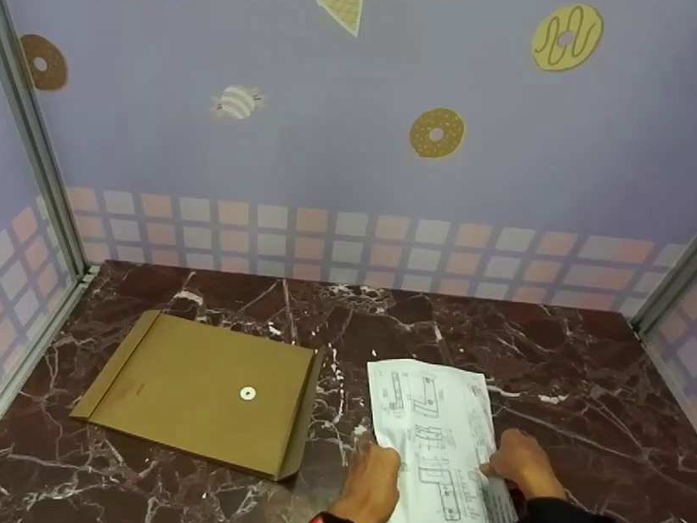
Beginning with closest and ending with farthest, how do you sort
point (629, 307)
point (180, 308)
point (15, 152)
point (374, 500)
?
point (374, 500) → point (15, 152) → point (180, 308) → point (629, 307)

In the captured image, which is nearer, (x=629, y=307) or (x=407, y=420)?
(x=407, y=420)

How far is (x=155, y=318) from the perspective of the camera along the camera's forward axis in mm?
816

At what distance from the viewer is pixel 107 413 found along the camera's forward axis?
0.652 m

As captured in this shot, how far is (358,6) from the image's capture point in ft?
2.150

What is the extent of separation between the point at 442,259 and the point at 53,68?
78.9cm

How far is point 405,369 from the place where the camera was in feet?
2.625

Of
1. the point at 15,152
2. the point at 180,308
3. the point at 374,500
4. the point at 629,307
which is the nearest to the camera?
the point at 374,500

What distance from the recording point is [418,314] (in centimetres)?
92.9

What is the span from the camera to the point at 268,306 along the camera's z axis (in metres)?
0.888

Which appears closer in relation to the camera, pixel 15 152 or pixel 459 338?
pixel 15 152

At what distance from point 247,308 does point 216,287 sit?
90mm

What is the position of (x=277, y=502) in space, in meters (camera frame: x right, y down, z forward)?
(-0.098, 0.333, 0.606)

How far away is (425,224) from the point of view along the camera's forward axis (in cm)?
88.7

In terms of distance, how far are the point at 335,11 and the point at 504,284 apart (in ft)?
2.058

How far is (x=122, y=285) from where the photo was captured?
2.879 ft

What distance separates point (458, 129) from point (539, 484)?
52.7 centimetres

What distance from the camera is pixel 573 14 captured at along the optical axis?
2.205 ft

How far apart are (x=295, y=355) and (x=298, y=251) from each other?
0.226 metres

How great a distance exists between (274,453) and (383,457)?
0.163 m

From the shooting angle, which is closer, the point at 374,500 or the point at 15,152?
the point at 374,500

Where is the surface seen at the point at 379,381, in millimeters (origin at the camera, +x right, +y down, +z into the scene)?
(51, 206, 780)

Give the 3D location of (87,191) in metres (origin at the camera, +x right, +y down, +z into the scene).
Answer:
(-0.519, -0.140, 0.827)
